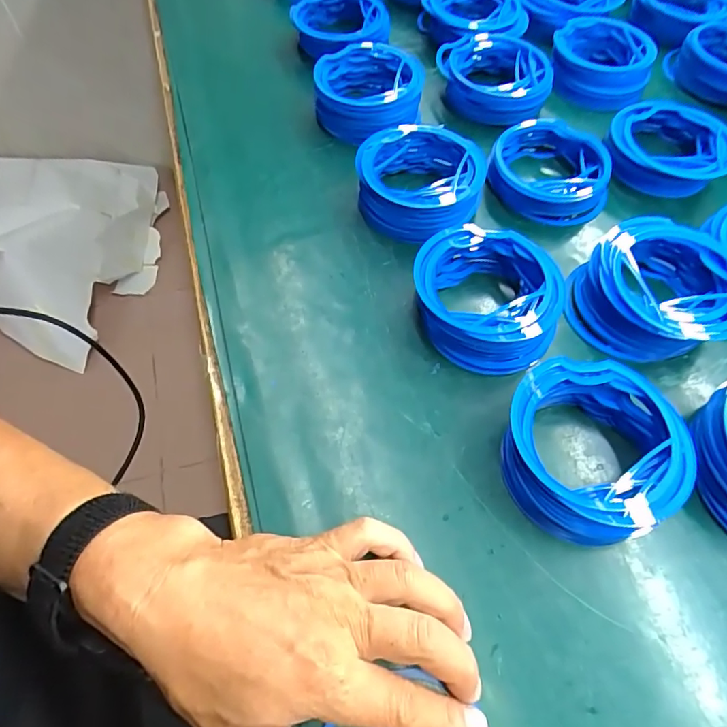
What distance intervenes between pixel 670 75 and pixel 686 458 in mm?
452

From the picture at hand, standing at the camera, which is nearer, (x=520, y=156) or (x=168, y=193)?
(x=520, y=156)

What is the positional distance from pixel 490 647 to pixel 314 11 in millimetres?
613

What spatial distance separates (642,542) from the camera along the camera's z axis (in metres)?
0.291

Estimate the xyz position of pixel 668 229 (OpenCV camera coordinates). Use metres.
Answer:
(0.226, -0.100, 0.373)

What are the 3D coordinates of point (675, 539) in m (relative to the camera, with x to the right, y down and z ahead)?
(0.182, 0.103, 0.294)

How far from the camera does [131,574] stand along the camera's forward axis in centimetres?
22.9

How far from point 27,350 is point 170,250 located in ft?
1.503

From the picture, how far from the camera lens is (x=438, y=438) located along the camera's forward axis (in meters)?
0.324

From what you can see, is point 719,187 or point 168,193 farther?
point 168,193

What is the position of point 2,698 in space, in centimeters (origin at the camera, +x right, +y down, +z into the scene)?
(-17.1, 15.8, 23.8)

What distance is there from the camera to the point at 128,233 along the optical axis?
1.317 m

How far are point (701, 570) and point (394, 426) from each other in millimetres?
192

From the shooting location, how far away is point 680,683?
0.257 m

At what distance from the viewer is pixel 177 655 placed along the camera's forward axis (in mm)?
215

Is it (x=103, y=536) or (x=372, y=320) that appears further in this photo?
(x=372, y=320)

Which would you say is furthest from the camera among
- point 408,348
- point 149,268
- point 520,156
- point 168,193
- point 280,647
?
point 168,193

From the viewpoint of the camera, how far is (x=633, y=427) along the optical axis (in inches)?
12.32

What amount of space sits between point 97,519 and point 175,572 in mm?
55

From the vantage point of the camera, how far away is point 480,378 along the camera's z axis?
35.0 cm

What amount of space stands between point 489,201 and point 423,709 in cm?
36.5

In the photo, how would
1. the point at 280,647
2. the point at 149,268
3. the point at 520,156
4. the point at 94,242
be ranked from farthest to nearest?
the point at 149,268 → the point at 94,242 → the point at 520,156 → the point at 280,647

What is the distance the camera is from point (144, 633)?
0.715 ft
